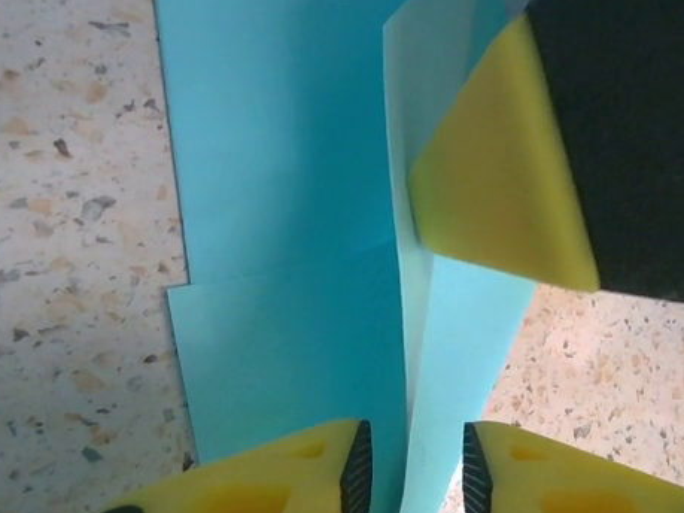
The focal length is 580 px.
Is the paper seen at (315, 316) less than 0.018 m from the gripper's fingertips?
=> no
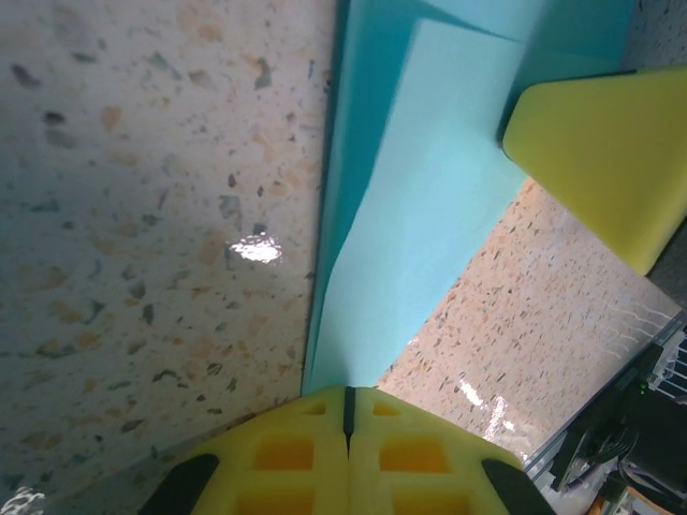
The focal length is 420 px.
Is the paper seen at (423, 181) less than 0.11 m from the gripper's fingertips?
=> yes
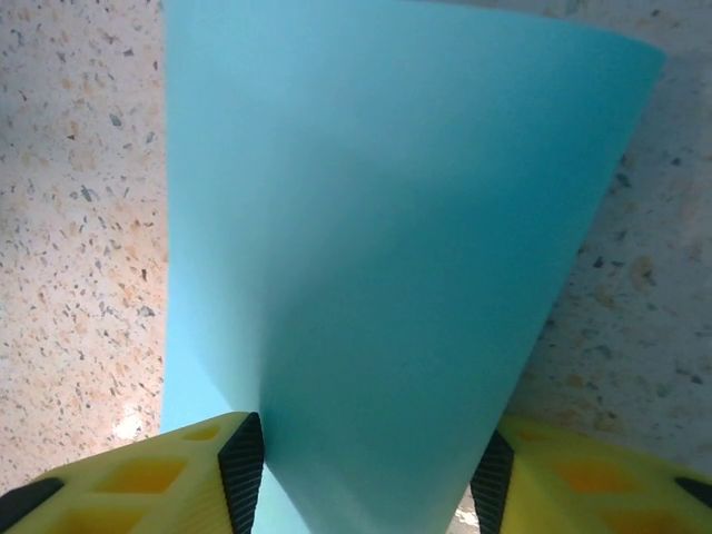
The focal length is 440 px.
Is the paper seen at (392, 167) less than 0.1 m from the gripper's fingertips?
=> yes
